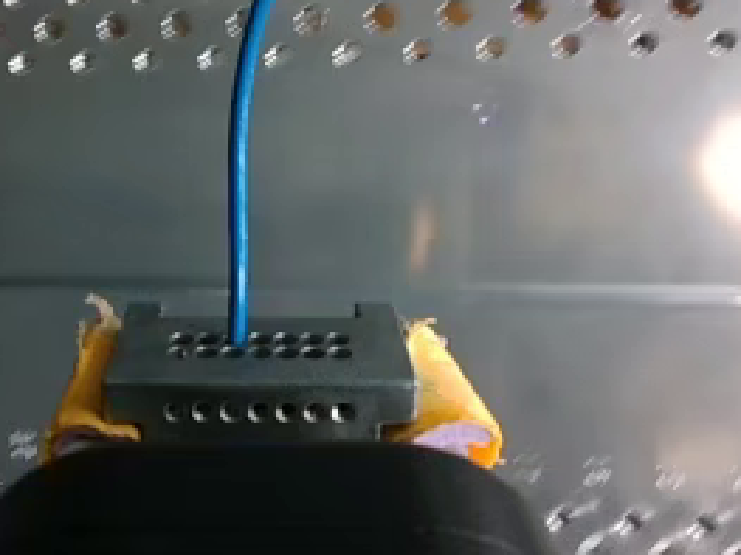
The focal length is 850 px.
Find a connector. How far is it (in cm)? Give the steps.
Pixel: (263, 393)
Edge pixels: (108, 373), (412, 373)
Apparent size = 412 - 108 = 304 px
True size ~ 4.0 cm
Depth = focal length * true size / apparent size = 850 * 4.0 / 304 = 11.2 cm
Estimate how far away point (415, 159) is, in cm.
24.6
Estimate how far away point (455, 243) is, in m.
0.25
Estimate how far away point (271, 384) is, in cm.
10.8
